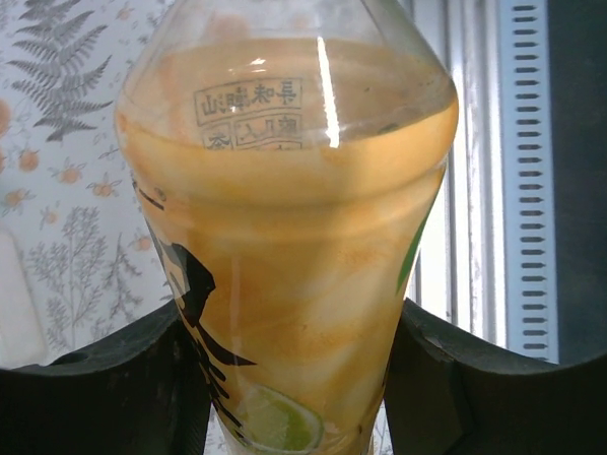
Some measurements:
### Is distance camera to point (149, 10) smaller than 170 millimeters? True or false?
False

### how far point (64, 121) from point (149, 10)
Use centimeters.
About 12.9 centimeters, straight-line.

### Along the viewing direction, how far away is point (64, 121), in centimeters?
Maybe 36.1 centimeters.

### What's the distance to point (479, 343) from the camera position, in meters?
That's 0.084 meters.

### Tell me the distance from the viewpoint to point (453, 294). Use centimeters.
The camera is 33.6 centimeters from point (453, 294).

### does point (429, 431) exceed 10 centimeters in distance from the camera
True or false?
False

